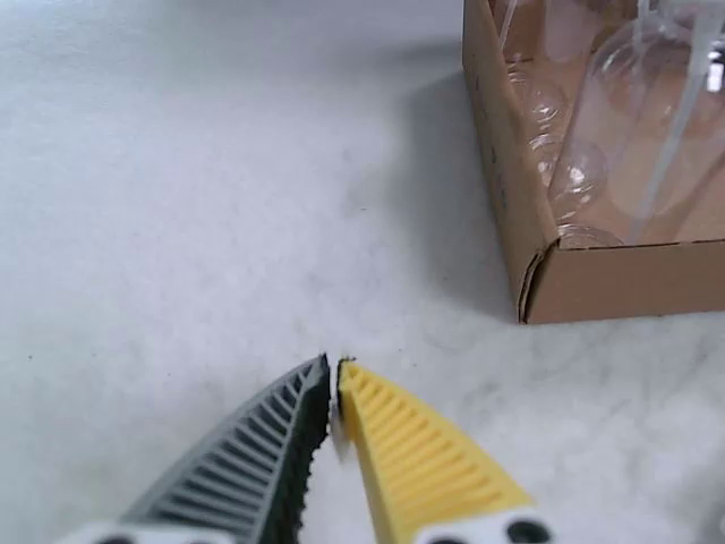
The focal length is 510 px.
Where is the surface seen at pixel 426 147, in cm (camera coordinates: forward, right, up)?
(25.7, 3.1, 6.3)

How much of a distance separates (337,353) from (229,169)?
123mm

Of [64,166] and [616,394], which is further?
[64,166]

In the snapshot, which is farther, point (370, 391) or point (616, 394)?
point (616, 394)

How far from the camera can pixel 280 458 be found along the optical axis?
95 millimetres

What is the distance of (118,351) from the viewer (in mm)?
215

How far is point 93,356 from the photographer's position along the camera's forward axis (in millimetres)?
215

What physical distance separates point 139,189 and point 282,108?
0.089 m

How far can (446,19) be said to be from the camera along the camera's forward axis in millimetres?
311

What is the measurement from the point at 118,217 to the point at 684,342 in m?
0.256

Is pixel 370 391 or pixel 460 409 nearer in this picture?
pixel 370 391

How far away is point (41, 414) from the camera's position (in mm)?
203

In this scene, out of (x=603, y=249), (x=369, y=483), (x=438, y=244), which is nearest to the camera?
(x=369, y=483)

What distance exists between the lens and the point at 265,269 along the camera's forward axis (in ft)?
0.755

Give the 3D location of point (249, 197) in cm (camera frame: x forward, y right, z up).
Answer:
(25.5, -5.7, 3.8)

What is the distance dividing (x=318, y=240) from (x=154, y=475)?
115mm

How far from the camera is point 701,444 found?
0.167 meters

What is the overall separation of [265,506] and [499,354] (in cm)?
13.0

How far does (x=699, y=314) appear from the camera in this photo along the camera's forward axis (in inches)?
7.60

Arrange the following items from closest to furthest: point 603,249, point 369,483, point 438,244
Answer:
point 369,483 → point 603,249 → point 438,244

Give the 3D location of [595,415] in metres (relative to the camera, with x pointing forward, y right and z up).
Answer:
(0.179, 0.080, -0.049)

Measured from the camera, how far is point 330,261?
228mm

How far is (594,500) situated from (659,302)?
75mm
